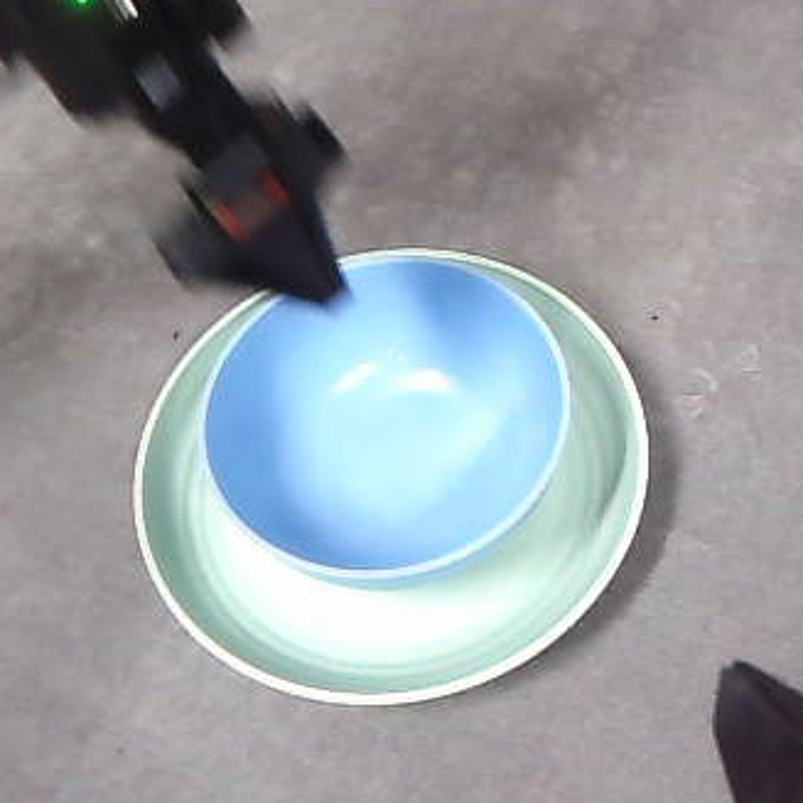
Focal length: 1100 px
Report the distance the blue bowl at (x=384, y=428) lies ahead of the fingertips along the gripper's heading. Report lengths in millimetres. 329 millimetres
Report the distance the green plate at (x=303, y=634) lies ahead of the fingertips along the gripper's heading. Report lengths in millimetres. 264 millimetres
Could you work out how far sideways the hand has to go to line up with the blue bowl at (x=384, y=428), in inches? 1.2 inches to the right
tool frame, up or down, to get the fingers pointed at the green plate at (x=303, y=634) down
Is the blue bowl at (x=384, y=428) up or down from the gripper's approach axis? down
